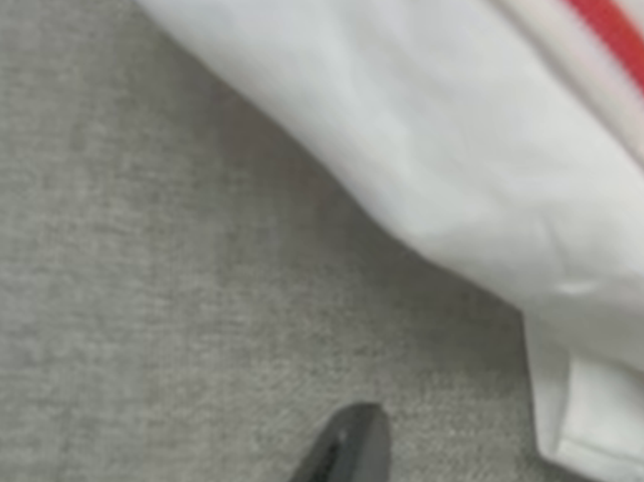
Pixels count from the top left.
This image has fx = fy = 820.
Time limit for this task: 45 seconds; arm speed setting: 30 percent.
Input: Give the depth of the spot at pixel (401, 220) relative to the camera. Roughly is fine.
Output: 3 in
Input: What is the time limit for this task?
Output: 45 seconds
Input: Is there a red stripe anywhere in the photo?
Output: Yes, there is.
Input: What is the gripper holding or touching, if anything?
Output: Nothing that can be seen.
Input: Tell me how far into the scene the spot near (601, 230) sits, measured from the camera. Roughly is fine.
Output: 3 in
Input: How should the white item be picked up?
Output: Grip it gently by an edge and lift it slowly so it doesn't snag or tear.
